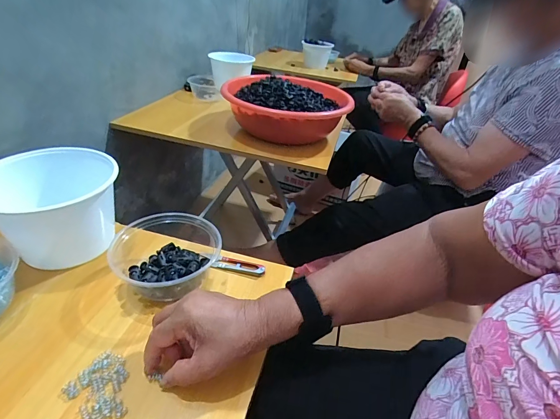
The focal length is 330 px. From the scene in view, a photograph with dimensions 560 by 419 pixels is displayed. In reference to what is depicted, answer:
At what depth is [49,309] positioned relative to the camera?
0.398 metres

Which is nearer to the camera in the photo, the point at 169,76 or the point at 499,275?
the point at 499,275

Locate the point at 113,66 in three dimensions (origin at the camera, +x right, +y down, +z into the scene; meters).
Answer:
(-0.417, -0.360, 0.823)

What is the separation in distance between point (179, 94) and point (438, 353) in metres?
1.029

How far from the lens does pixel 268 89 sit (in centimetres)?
82.8

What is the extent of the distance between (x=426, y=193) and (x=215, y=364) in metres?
0.746

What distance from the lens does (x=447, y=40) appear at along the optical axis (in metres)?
1.555

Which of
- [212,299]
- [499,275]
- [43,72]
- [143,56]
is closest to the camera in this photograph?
[499,275]

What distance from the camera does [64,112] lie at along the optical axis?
0.718 m

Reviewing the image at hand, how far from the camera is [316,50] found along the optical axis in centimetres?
165.2

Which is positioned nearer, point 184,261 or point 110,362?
point 110,362

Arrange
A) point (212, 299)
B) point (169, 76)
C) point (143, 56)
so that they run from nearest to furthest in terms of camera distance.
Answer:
point (212, 299), point (143, 56), point (169, 76)

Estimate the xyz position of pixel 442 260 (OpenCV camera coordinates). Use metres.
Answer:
(0.159, 0.050, 0.320)

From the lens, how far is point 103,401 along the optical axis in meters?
0.316

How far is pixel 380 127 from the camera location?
1.191 metres

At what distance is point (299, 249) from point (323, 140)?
0.330 metres

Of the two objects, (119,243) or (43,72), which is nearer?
(119,243)

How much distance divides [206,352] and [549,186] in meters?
0.320

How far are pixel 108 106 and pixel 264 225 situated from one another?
60.2cm

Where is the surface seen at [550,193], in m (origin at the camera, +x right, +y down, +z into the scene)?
(0.191, -0.011, 0.232)

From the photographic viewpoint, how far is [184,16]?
41.30 inches

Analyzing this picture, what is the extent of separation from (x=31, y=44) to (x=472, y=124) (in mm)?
975

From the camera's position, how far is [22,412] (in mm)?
306
